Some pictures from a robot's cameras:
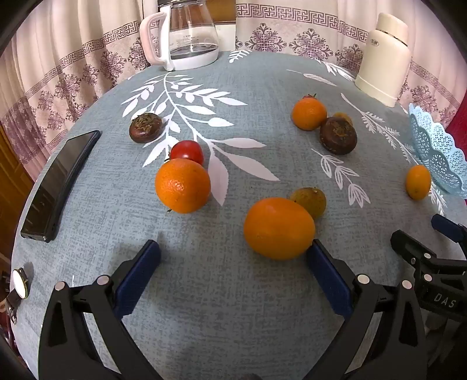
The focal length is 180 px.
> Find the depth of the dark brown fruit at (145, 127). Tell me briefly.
The dark brown fruit at (145, 127) sits about 167 millimetres away.
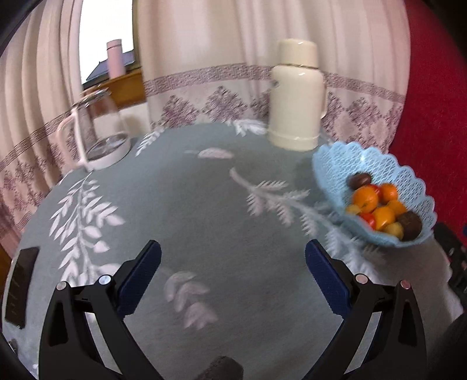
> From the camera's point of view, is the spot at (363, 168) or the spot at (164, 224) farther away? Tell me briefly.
The spot at (363, 168) is farther.
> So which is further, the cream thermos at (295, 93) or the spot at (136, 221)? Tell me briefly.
the cream thermos at (295, 93)
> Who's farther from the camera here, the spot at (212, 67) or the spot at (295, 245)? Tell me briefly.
the spot at (212, 67)
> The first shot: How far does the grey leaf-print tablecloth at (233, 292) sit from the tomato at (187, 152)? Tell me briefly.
105 millimetres or so.
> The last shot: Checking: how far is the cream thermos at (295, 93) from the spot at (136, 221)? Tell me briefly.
approx 361 millimetres
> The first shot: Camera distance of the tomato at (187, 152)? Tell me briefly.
135 millimetres, roughly.
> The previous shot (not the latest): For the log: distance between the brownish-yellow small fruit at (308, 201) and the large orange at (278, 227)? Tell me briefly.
My estimate is 37 millimetres.
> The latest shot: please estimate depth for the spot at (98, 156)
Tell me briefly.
That's 348 millimetres.
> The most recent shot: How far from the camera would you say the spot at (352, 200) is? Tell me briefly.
That's 206 millimetres.
